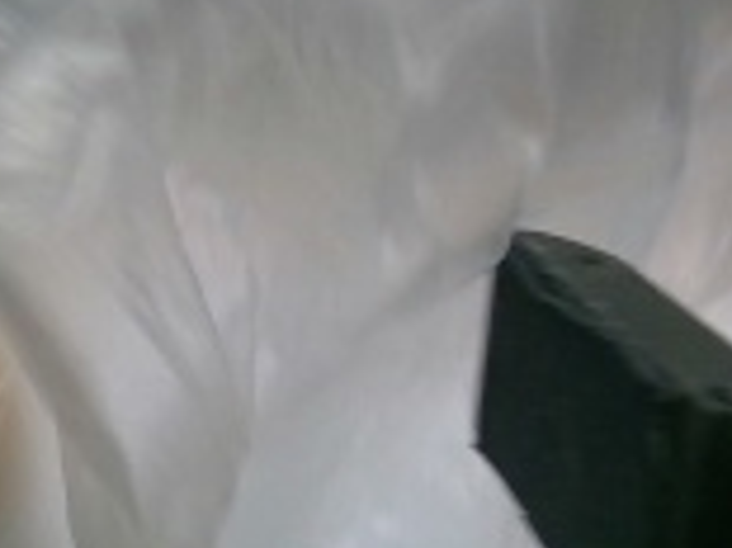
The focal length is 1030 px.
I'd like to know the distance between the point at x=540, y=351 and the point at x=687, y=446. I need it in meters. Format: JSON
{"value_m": 0.022}
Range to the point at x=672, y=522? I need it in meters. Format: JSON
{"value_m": 0.084}
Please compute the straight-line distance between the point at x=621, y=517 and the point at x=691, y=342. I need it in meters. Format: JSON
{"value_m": 0.016}
